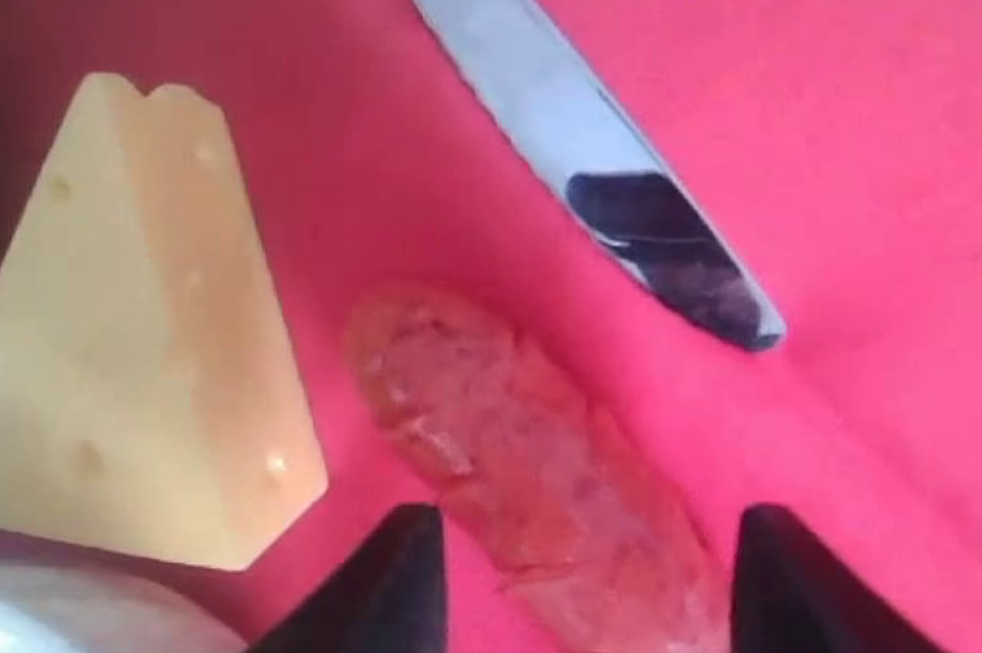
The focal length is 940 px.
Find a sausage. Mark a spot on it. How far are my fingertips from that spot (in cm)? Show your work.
Where the fingertips would meet: pixel (582, 561), depth ≈ 12.0 cm
Sausage: pixel (533, 463), depth ≈ 13.4 cm
Ahead = object depth - fingertip depth = 13.4 - 12.0 = 1.4 cm
Right of the fingertips ≈ -0.7 cm
Down from the fingertips ≈ -1.0 cm
Straight-line distance = sqrt(ahead^2 + right^2 + down^2) = sqrt(1.4^2 + (-0.7)^2 + (-1.0)^2) = 1.9 cm
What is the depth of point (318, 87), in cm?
15.6
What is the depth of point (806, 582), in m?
0.095
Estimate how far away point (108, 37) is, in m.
0.160
